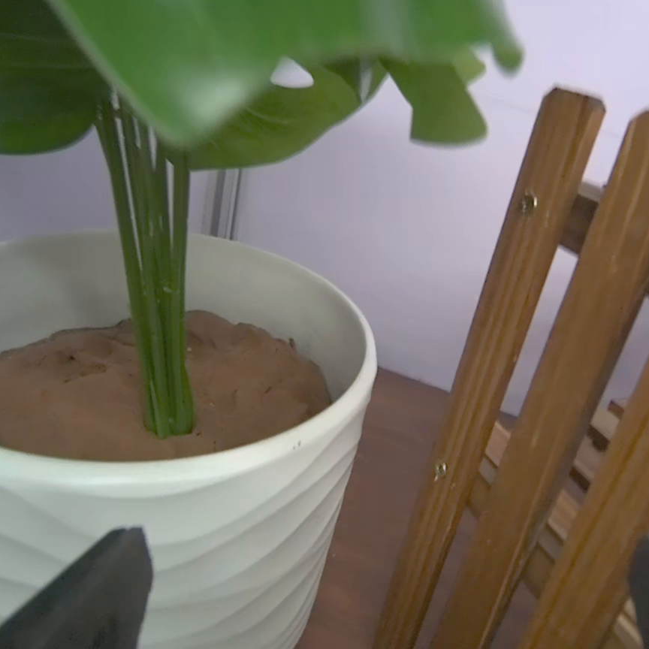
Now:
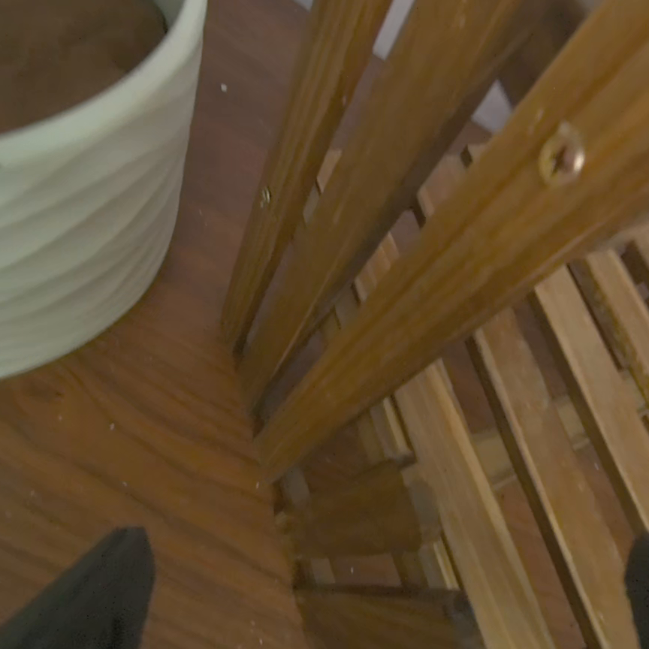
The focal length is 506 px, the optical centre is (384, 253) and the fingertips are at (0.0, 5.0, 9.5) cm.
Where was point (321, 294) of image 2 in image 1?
[528, 524]
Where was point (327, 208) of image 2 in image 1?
[523, 437]
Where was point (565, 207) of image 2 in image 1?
out of view
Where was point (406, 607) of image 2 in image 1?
out of view
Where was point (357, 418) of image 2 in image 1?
[604, 640]
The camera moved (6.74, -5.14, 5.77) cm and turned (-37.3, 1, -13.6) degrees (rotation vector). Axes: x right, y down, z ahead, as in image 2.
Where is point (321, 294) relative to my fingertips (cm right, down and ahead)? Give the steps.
Match in image 1: (528, 524)
Lens distortion: small
With the camera's turn undone = (528, 524) rotated by (37.3, -1, 13.6) degrees = (479, 196)
Disparity in x = 479 − 321 = 158 px
Pixels from centre = 479 − 384 = 95 px
Depth = (focal length × move right − pixels from centre × move ahead) ÷ disparity = (506 × 6.74 − 95 × 5.77) ÷ 158 = (3410.44 − 548.15) ÷ 158 = 2862.29 ÷ 158 = 18.1 cm
Right of the camera ≈ -2.3 cm
Down from the camera ≈ 1.3 cm
Offset = (right, down, depth) − fingertips = (-2.3, 1.3, 18.1) − (0.0, 5.0, 9.5) = (-2.3, -3.7, 8.6) cm
If I closed now, would that point be between the fingertips? no
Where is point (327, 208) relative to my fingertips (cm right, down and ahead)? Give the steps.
Match in image 1: (523, 437)
Lens distortion: small
With the camera's turn undone = (523, 437) rotated by (37.3, -1, 13.6) degrees = (503, 125)
Disparity in x = 503 − 327 = 176 px
Pixels from centre = 503 − 384 = 119 px
Depth = (focal length × move right − pixels from centre × move ahead) ÷ disparity = (506 × 6.74 − 119 × 5.77) ÷ 176 = (3410.44 − 686.63) ÷ 176 = 2723.81 ÷ 176 = 15.5 cm
Right of the camera = (x − centre x) × depth ÷ focal length = (327 − 384) × 15.5 ÷ 506 = -1.7 cm
Down from the camera = (y − centre y) × depth ÷ focal length = (208 − 253) × 15.5 ÷ 506 = -1.4 cm
Offset = (right, down, depth) − fingertips = (-1.7, -1.4, 15.5) − (0.0, 5.0, 9.5) = (-1.7, -6.4, 6.0) cm
If I closed now, would that point be between the fingertips? no
